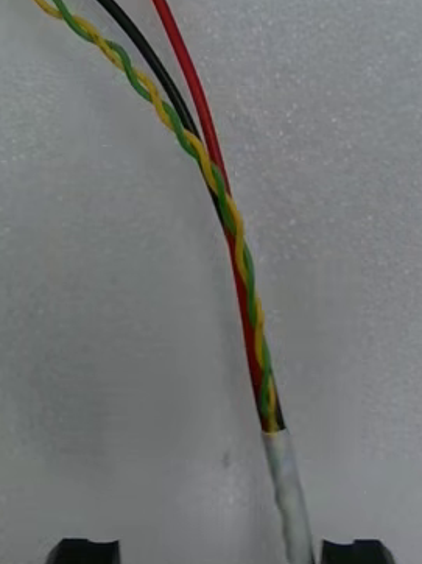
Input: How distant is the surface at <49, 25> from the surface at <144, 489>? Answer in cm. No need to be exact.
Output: 9 centimetres.
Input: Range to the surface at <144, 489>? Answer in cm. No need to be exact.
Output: 12 centimetres.
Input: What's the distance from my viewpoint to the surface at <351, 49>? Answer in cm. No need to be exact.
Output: 10 centimetres.
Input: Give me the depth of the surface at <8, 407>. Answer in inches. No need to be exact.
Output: 5 inches.
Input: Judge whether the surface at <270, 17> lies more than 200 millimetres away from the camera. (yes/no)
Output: No.
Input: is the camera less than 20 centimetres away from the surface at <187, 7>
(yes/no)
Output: Yes.
